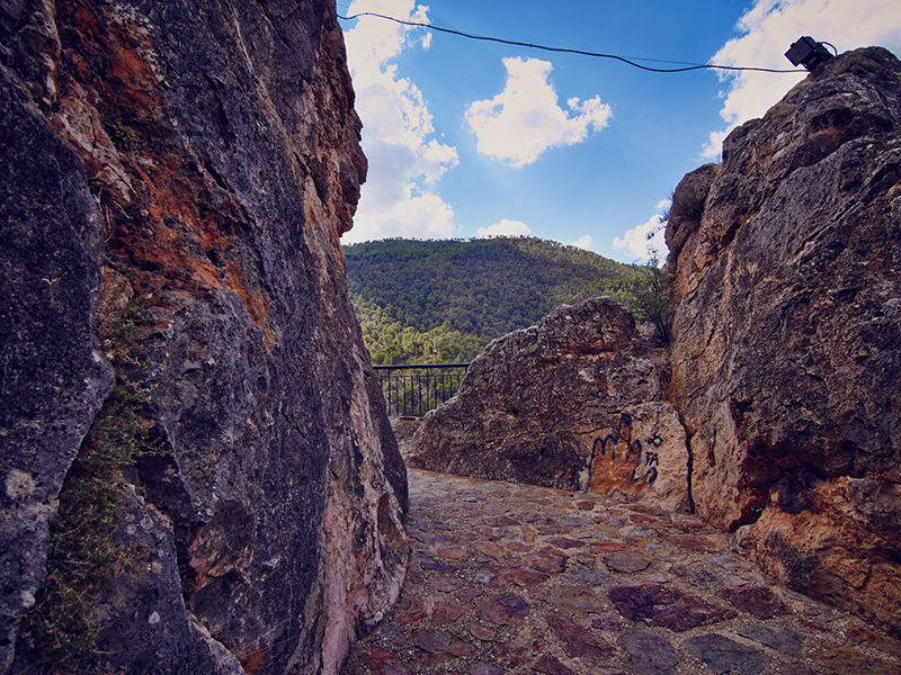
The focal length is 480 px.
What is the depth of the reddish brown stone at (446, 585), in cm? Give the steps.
Opposite edges: (429, 581), (458, 586)
True size ≈ 18.2 cm
Size in pixels = √((458 - 429)² + (586 - 581)²) = 29 px
Depth = focal length · true size / size in pixels = 480 · 18.2 / 29 = 301.2 cm
